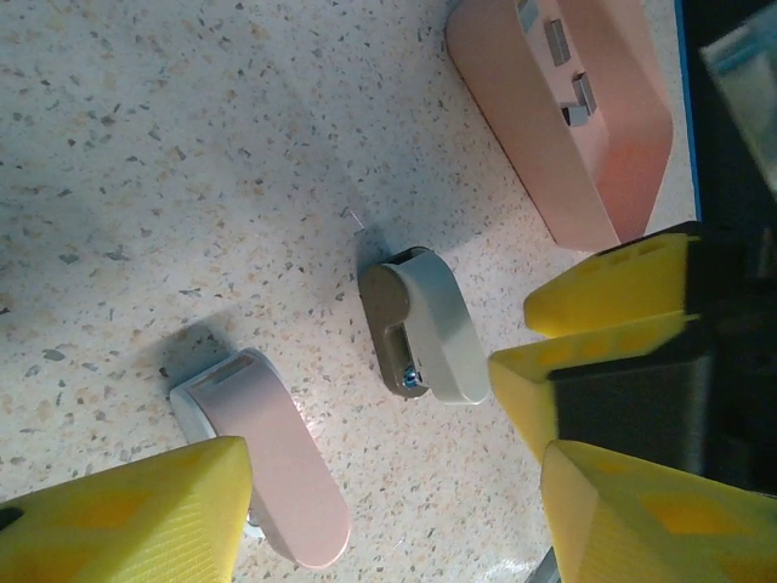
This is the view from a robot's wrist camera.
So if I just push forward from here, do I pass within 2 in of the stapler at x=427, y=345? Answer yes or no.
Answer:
Yes
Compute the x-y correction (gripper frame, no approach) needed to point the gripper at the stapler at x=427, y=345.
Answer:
It's 0.5 in right and 1.2 in down.
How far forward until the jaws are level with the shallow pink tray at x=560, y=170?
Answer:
Roughly 7.3 in ahead of the tips.
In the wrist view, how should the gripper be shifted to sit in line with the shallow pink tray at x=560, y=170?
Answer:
Shift 3.4 in right and 0.6 in up.
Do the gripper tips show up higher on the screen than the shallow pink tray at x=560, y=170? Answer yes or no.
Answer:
No.
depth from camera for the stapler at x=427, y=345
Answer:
About 7.3 in.
